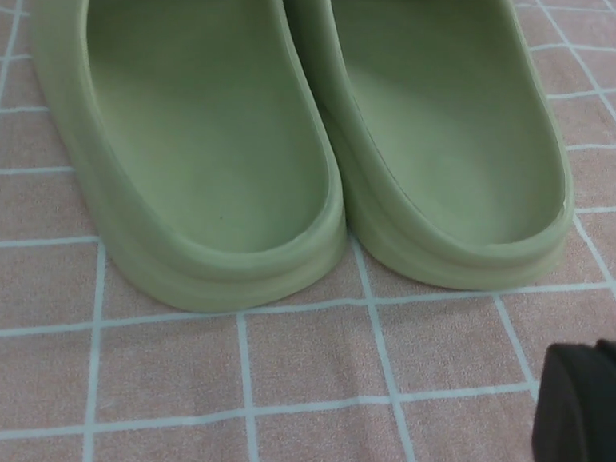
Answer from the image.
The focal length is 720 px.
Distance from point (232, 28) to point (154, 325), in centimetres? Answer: About 14.7 centimetres, straight-line.
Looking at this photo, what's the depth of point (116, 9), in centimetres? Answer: 33.7 centimetres or so.
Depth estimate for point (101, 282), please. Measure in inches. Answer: The depth is 10.2 inches.
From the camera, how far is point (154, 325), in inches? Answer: Somewhere near 9.7 inches.
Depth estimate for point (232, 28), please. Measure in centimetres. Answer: It's about 32.4 centimetres away.
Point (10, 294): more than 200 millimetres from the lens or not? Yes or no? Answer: Yes.
